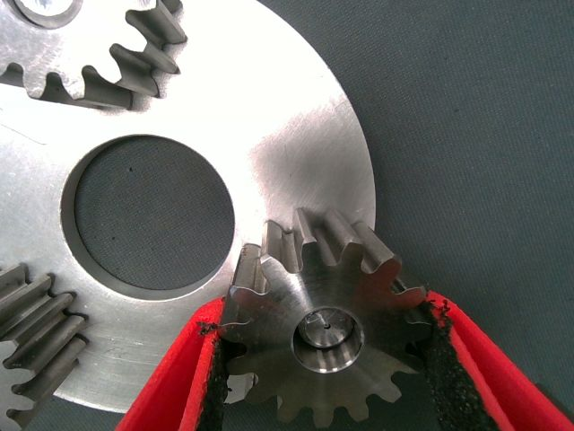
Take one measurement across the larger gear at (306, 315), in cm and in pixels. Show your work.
True size ≈ 4.2 cm
Opposite edges: (229, 290), (405, 347)
Size in the image = sqrt((405 - 229)^2 + (347 - 290)^2) = 185 px
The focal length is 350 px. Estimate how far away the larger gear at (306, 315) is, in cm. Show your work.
Distance from the camera = focal length * true size / size in the image = 350 * 4.2 / 185 = 7.9 cm
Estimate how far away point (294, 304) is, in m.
0.075
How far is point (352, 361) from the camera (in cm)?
7.8
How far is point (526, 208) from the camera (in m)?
0.120
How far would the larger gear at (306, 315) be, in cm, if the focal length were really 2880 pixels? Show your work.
Distance from the camera = focal length * true size / size in the image = 2880 * 4.2 / 185 = 65.4 cm
